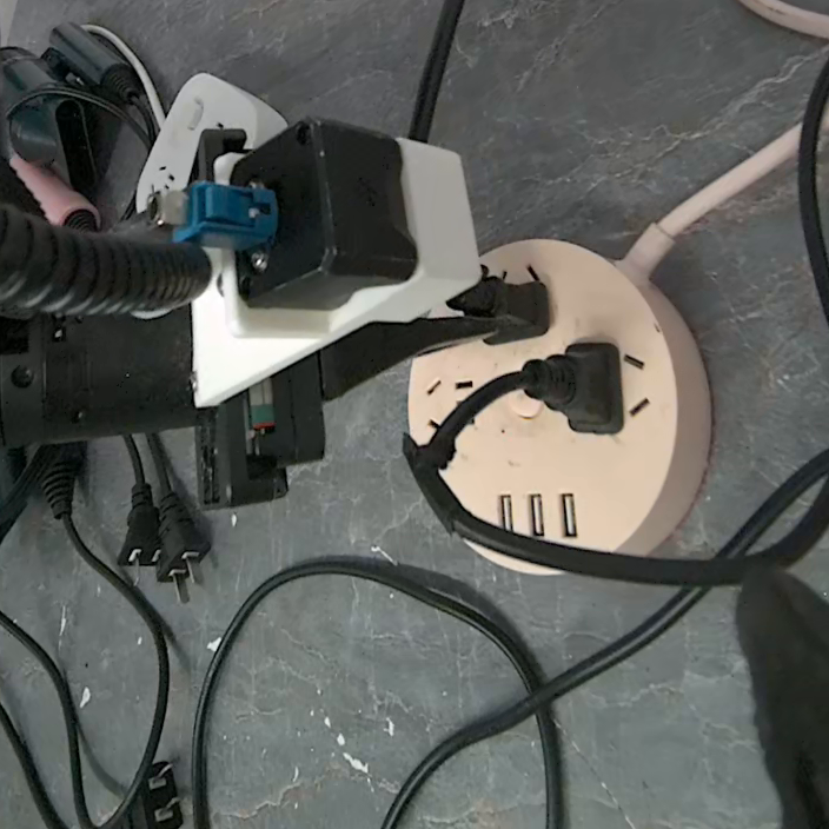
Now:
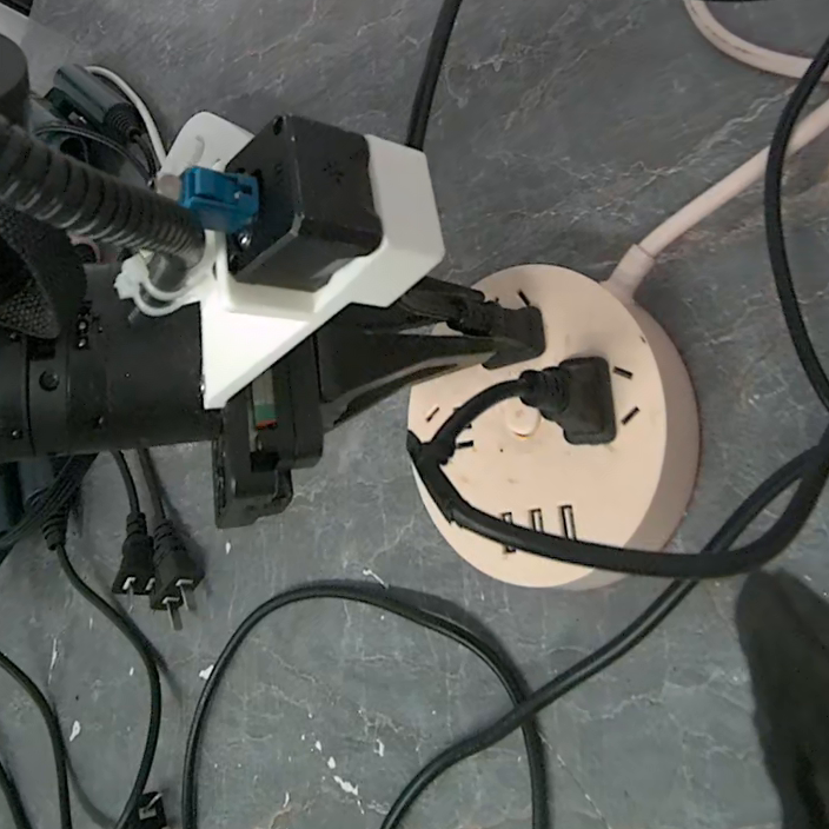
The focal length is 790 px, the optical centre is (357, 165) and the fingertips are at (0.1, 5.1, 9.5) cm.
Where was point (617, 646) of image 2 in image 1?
[638, 637]
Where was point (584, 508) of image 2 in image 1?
[586, 498]
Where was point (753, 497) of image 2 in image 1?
[781, 488]
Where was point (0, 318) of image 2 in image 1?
out of view
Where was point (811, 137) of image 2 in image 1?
out of view
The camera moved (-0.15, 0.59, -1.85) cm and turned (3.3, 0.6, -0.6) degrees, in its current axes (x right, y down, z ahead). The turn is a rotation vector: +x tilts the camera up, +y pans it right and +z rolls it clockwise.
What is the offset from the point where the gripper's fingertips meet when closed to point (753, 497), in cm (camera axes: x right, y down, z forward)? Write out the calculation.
In image 1: (781, 488)
Lens distortion: small
With the camera's turn undone = (781, 488) rotated by (-3.3, -0.6, 0.6) degrees = (777, 545)
Shift in y = 545 - 497 = 48 px
Pixels from centre = 545 - 165 = 380 px
Depth = (focal length · move down - pixels from centre · move ahead) / shift = (790 · 0.59 - 380 · (-1.85)) / 48 = (466.1 - (-703)) / 48 = 1169.1 / 48 = 24.4 cm
Right of the camera ≈ 12.3 cm
Down from the camera ≈ 9.6 cm
Offset = (right, down, depth) - fingertips = (12.3, 9.6, 24.4) - (0.1, 5.1, 9.5) = (12.2, 4.5, 14.9) cm
Between the fingers? no
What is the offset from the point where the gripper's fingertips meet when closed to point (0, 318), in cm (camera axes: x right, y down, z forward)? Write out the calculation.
In image 1: out of view, so can't triangulate
Estimated depth ≈ 22.3 cm
Right of the camera ≈ -10.1 cm
Down from the camera ≈ 4.0 cm
Offset = (right, down, depth) - fingertips = (-10.1, 4.0, 22.3) - (0.1, 5.1, 9.5) = (-10.2, -1.1, 12.8) cm
Between the fingers? no
